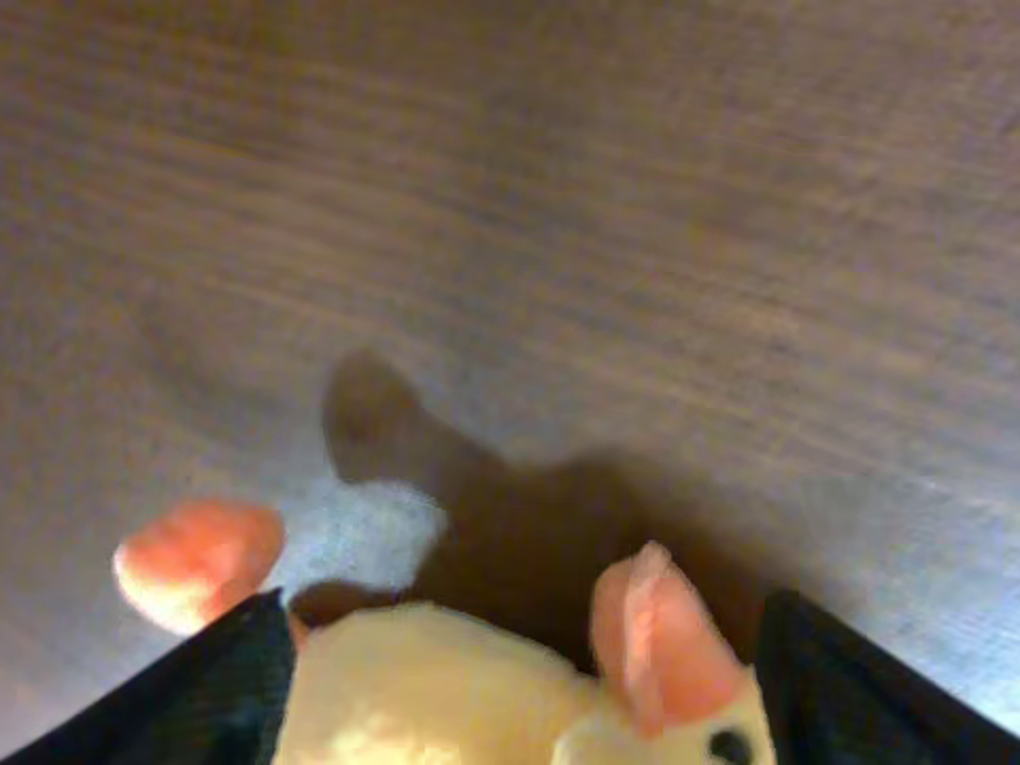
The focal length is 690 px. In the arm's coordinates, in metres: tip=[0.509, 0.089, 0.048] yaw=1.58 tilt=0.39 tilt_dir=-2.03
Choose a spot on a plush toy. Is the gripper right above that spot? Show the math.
Plush toy: at (426, 689)
Going straight down, the gripper lands at: (619, 474)
Gap right in the image ~ -0.026 m
Gap up in the image ~ -0.033 m
Image right, in the arm's axes = (cos(yaw), sin(yaw)) = (cos(1.58), sin(1.58)) = (-0.009, 1.000)
Image up, in the arm's axes = (-sin(yaw), cos(yaw)) = (-1.000, -0.009)
Move = gap right * image right + gap up * image up = -0.026 * (-0.009, 1.000) + (-0.033) * (-1.000, -0.009) = (0.033, -0.026) m
Target = tip + move = (0.509, 0.089) + (0.033, -0.026) = (0.542, 0.063) m
Distance to move = sqrt(0.033**2 + (-0.026)**2) = 0.042 m
Lined up (within 0.02 m)? 0.042 >= 0.02, so no
